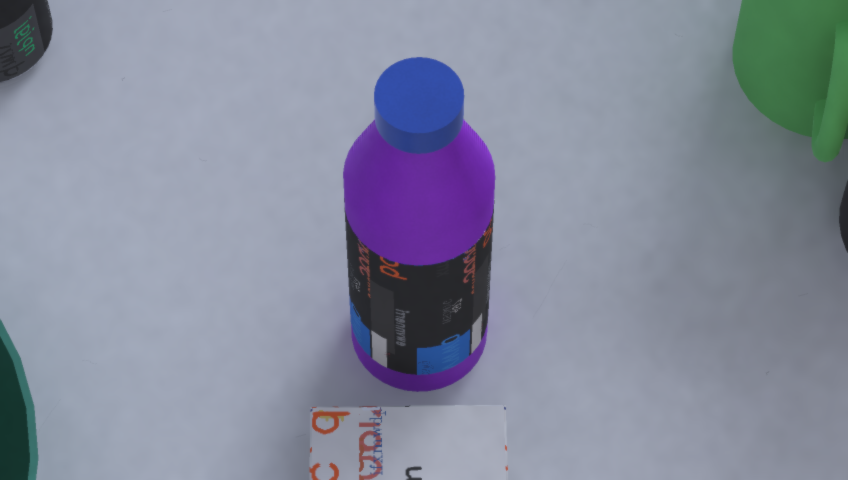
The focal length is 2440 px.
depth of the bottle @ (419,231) The bottle @ (419,231) sits about 33.1 inches away.
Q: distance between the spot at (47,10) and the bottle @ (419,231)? 9.7 inches
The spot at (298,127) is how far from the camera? 39.6 inches.
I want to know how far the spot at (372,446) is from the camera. About 35.7 inches from the camera.
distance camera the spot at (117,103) It's roughly 39.8 inches from the lens.
